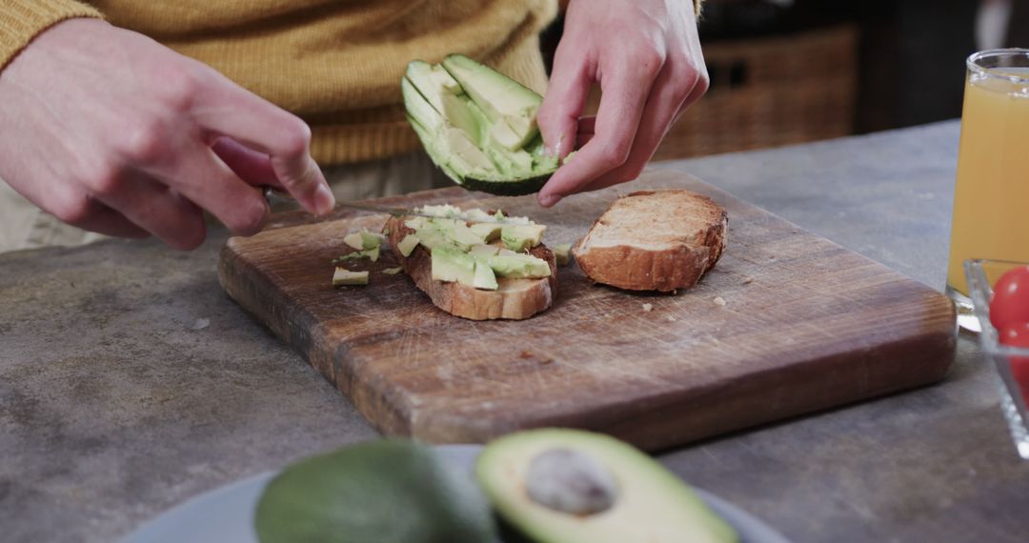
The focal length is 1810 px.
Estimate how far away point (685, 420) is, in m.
0.93
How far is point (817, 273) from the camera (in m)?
1.08
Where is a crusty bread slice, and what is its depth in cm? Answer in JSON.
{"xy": [474, 297], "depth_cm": 102.9}
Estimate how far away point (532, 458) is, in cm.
79.2
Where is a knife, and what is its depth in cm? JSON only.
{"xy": [378, 209], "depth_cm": 109.4}
